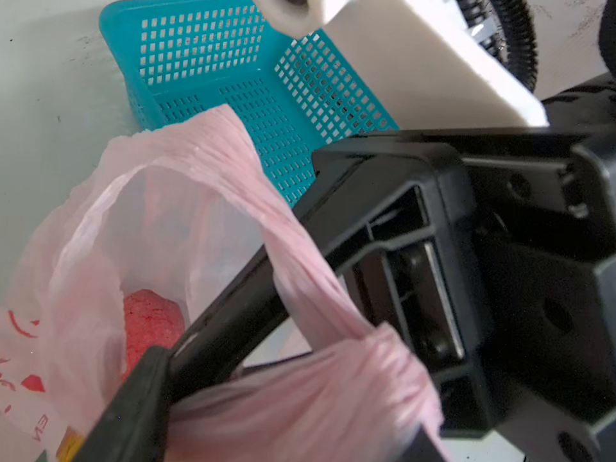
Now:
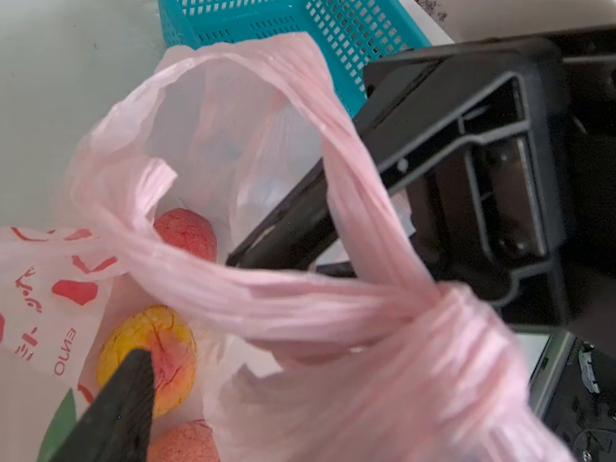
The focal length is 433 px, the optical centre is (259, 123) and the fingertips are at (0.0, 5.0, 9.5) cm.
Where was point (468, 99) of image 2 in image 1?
[375, 206]
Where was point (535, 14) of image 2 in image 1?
[450, 110]
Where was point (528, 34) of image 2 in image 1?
[444, 131]
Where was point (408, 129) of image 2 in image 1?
[333, 226]
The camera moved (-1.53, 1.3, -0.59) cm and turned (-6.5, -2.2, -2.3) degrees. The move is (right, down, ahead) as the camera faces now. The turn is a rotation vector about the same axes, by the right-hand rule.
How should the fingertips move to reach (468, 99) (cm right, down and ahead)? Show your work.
Match in image 1: (375, 206)
Lens distortion: small, but non-square pixels can throw off triangulation
Estimated depth ≈ 9.7 cm
Right of the camera = (x − centre x) × depth / focal length = (468 − 259) × 9.7 / 433 = 4.7 cm
Down from the camera = (y − centre y) × depth / focal length = (99 − 123) × 9.7 / 433 = -0.5 cm
Offset = (right, down, depth) − fingertips = (4.7, -0.5, 9.7) − (0.0, 5.0, 9.5) = (4.7, -5.5, 0.2) cm
Is that point where the fingertips would close? no
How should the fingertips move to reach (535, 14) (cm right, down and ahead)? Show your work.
Match in image 1: (450, 110)
Lens distortion: small, but non-square pixels can throw off triangulation
Estimated depth ≈ 11.4 cm
Right of the camera ≈ 7.3 cm
Down from the camera ≈ -2.7 cm
Offset = (right, down, depth) − fingertips = (7.3, -2.7, 11.4) − (0.0, 5.0, 9.5) = (7.3, -7.7, 1.9) cm
Is that point where the fingertips would close? no
